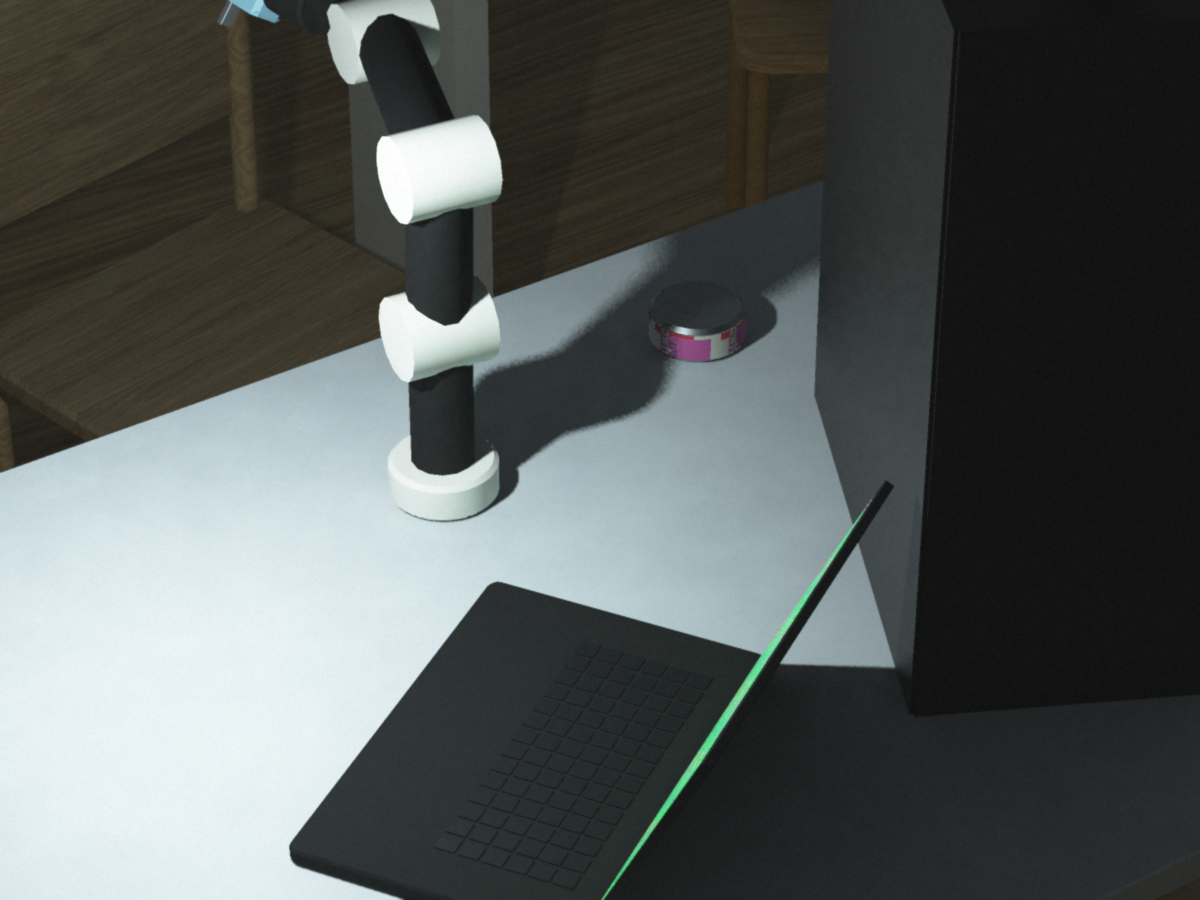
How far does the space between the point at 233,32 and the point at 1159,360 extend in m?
1.694

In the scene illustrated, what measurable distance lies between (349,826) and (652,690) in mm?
274

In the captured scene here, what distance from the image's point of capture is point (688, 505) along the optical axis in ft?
10.010

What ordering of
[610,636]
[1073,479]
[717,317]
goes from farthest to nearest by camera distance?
[717,317] → [610,636] → [1073,479]

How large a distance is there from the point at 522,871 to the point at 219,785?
0.255m

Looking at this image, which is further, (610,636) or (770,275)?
(770,275)

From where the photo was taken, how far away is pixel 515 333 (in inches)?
128.26

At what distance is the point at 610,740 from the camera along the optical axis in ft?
9.145

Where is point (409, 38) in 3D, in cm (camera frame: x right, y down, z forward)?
(-15.8, -34.2, 306.3)

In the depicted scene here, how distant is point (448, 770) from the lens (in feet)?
9.057

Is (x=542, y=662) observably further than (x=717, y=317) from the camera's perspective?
No

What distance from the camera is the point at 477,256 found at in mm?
4436

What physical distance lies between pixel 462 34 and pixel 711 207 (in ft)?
3.023

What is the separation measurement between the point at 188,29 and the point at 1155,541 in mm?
1644

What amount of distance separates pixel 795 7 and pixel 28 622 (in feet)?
6.438

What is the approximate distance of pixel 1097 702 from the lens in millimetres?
2845

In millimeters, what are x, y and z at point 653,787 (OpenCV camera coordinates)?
(40, 252, 2745)

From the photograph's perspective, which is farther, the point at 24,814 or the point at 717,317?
the point at 717,317

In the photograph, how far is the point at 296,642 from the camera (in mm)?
2904

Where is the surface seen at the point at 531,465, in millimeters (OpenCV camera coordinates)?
(-58, 13, 3097)

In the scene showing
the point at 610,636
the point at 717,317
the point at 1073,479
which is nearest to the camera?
the point at 1073,479

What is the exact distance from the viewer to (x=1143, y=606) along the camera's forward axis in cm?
279.4

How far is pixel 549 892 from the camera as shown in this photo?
2.652 meters
